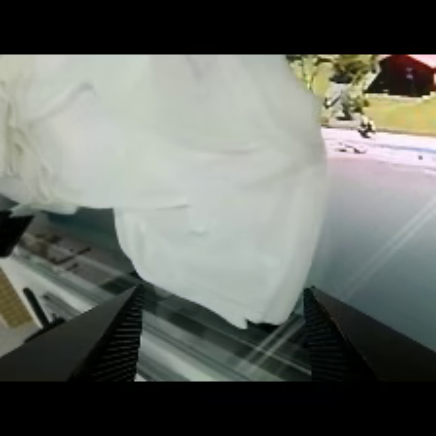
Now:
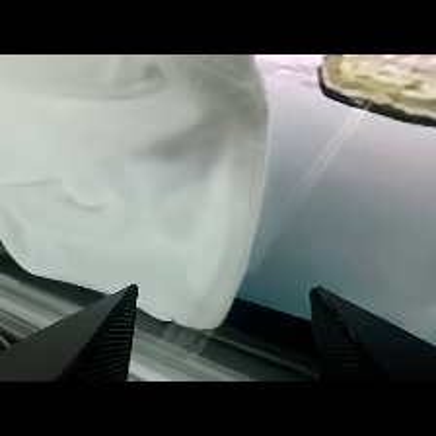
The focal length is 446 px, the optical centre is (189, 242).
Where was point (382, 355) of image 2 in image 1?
on the gripper
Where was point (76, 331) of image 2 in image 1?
on the gripper
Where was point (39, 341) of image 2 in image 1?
on the gripper
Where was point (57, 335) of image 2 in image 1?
on the gripper
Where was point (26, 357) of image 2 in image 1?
on the gripper
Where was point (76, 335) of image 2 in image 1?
on the gripper
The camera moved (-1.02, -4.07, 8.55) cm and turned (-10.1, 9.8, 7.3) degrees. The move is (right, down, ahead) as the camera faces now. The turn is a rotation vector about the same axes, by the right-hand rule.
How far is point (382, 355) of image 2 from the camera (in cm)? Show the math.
Match in image 1: it moves with the camera, so can't triangulate
Depth by eye ~ 12.6 cm
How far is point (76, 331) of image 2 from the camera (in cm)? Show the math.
Match in image 1: it moves with the camera, so can't triangulate
Depth by eye ~ 13.6 cm
